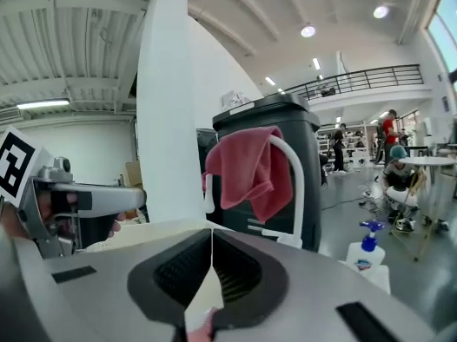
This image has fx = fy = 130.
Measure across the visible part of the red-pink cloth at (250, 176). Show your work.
Physical size: about 13.3 cm
Endpoints: (221, 183), (288, 168)
Apparent size = sqrt((288 - 221)^2 + (183 - 168)^2) = 69 px
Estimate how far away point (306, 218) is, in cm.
49.2
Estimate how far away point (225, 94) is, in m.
2.128
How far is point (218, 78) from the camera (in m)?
2.060
